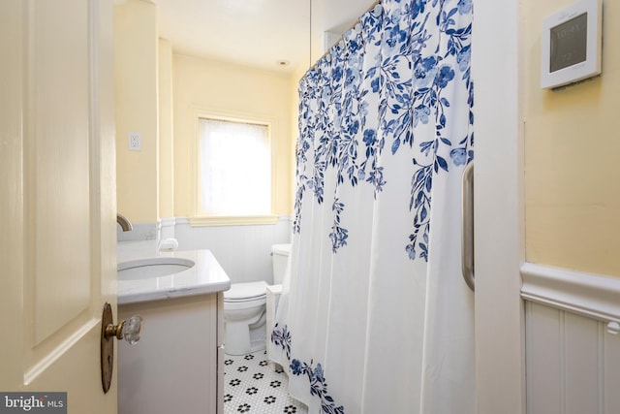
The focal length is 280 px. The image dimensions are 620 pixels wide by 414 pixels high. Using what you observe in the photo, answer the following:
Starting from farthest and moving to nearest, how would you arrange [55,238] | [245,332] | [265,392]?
[245,332] > [265,392] > [55,238]

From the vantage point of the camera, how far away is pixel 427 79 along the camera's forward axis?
894 millimetres

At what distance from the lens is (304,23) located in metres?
2.05

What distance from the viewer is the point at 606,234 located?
432 millimetres

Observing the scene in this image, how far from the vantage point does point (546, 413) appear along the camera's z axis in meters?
0.50

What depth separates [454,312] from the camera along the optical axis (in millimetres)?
809

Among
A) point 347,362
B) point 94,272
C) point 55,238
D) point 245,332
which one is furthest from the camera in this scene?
point 245,332

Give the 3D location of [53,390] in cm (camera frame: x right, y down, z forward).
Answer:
(-34, 25, 37)

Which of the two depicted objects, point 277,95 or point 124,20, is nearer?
point 124,20

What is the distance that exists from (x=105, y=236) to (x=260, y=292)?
1693 mm

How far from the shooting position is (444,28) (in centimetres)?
84

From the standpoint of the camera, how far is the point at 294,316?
164cm

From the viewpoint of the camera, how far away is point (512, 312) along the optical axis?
0.54 metres

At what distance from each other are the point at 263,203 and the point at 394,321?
1999 mm

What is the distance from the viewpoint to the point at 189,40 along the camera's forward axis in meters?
2.23

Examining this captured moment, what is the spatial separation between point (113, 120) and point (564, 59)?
2.88 feet

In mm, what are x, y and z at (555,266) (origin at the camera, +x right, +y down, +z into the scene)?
(437, 105, 493)

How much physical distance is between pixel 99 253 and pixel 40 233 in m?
0.19

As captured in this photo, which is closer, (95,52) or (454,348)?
(95,52)

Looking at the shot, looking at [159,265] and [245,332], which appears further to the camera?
[245,332]

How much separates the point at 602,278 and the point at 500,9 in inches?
20.7

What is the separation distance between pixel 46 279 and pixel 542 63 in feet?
2.79

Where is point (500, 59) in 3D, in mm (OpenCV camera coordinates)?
(380, -294, 554)
